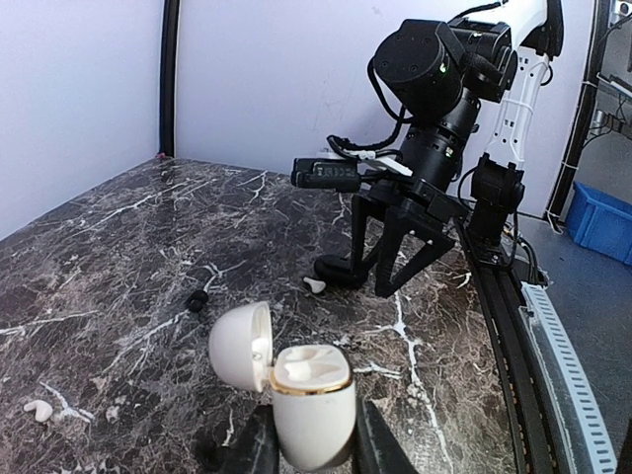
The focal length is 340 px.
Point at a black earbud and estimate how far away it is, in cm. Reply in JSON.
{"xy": [198, 299], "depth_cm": 34.1}
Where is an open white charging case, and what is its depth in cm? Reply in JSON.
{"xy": [313, 407], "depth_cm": 7.2}
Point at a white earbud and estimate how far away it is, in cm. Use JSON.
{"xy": [315, 285], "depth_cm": 38.6}
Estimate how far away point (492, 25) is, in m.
0.26
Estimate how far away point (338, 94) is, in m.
0.71
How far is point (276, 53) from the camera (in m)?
0.69
